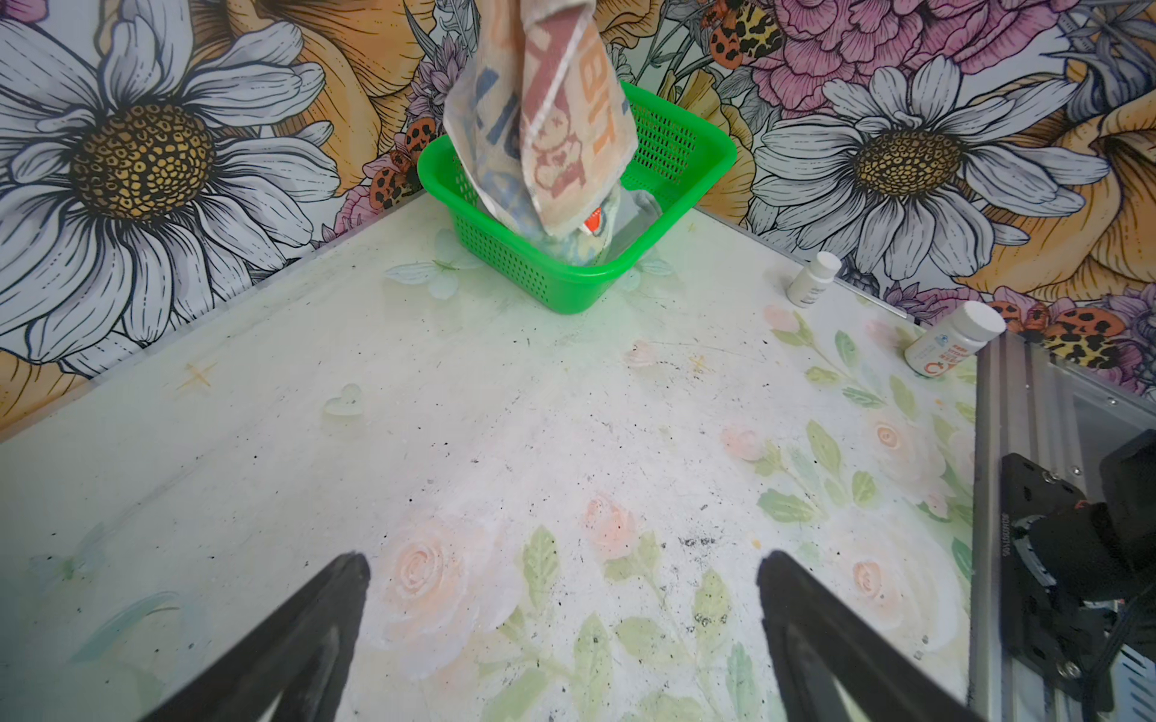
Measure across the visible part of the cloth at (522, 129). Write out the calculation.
Physical span ≈ 16.7 cm
Opposite edges: (446, 129), (634, 129)
Apparent span = 634 - 446 = 188 px
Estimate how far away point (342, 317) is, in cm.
42.7
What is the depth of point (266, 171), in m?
0.41
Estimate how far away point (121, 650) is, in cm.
26.0
